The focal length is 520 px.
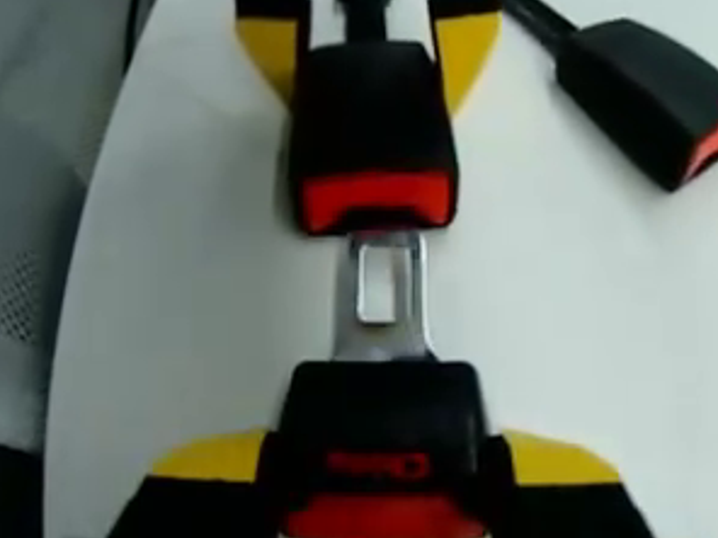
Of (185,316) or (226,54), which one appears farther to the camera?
(226,54)

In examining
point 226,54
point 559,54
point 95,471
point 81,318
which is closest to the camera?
point 95,471

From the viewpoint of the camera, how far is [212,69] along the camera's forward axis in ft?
0.698

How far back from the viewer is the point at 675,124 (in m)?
0.142

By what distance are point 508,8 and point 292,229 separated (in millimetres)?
152

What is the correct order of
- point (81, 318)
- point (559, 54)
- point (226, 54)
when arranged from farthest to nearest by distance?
point (226, 54), point (559, 54), point (81, 318)

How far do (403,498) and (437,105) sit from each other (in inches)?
4.45

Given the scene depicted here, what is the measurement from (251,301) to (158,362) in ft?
0.117

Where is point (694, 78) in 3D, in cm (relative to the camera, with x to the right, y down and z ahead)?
(12.4, -6.6, 14.9)

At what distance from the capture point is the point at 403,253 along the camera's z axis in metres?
0.154

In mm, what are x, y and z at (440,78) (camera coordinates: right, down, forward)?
(27, -63, 160)

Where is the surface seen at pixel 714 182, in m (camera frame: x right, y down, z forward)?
(0.140, -0.030, 0.165)

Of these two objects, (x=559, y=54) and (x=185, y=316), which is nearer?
(x=185, y=316)

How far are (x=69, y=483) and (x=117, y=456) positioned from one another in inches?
0.83

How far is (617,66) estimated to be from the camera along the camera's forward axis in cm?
15.9

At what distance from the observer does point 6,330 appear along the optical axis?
152 millimetres

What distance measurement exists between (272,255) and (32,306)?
9.9 centimetres

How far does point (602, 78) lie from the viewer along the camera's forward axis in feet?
0.538

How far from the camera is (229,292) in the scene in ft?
0.529

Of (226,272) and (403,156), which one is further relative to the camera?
(226,272)

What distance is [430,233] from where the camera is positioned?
16.5cm

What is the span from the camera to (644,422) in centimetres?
13.0

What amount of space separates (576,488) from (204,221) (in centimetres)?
14.3
